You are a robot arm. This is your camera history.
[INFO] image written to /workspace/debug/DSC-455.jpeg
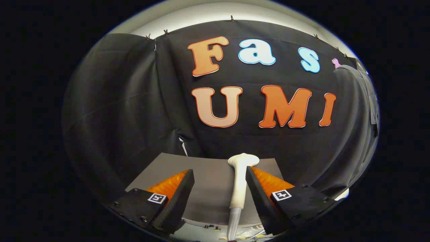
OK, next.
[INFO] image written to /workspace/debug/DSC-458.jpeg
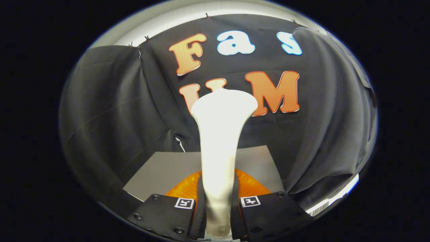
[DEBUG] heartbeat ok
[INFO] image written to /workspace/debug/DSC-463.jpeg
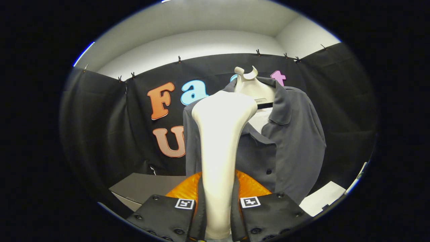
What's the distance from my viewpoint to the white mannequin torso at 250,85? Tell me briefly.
Approximately 0.290 m.
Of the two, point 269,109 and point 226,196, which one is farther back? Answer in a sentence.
Point 269,109 is farther.
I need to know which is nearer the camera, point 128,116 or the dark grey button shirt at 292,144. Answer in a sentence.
The dark grey button shirt at 292,144 is the nearer one.
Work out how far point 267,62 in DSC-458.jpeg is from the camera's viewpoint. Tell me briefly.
0.520 m or so.
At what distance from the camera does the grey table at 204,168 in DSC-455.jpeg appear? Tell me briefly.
0.402 m from the camera.
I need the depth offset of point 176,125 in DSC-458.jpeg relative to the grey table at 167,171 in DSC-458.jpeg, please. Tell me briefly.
By about 0.582 m.
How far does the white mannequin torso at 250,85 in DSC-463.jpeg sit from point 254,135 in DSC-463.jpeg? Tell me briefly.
Around 0.165 m.
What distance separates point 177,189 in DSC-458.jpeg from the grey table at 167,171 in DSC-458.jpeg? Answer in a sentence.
I get 0.345 m.
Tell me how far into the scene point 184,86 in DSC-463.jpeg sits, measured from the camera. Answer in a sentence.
The camera is 0.912 m from point 184,86 in DSC-463.jpeg.
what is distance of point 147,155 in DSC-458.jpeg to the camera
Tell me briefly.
Maybe 0.697 m.
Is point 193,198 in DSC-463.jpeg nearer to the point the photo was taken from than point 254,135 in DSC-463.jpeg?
Yes.
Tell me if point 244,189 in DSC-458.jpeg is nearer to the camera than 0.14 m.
Yes.
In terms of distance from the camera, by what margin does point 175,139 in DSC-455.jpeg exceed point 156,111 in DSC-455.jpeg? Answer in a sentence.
It's 0.181 m deeper.
